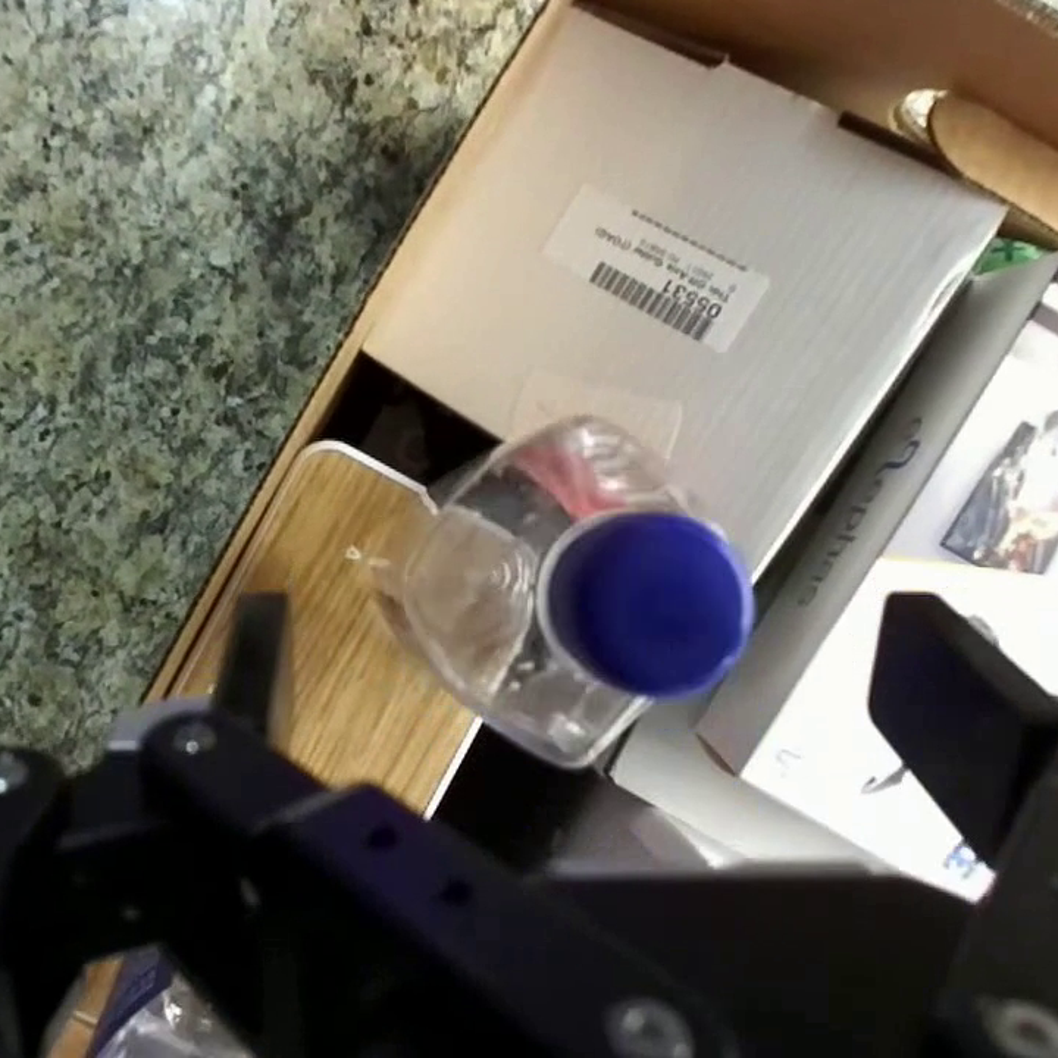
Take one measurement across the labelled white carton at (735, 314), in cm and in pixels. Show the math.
Real size ≈ 14.7 cm
Edges: (483, 155), (877, 404)
Size in the image = √((877 - 483)² + (404 - 155)²) = 466 px
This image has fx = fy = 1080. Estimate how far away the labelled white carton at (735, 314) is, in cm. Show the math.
Distance = focal length · real size / size in the image = 1080 · 14.7 / 466 = 34.1 cm
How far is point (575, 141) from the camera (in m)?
0.35
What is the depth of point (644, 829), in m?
0.36
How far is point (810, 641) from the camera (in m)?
0.32
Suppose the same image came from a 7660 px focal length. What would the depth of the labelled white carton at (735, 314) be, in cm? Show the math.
Distance = focal length · real size / size in the image = 7660 · 14.7 / 466 = 241.6 cm
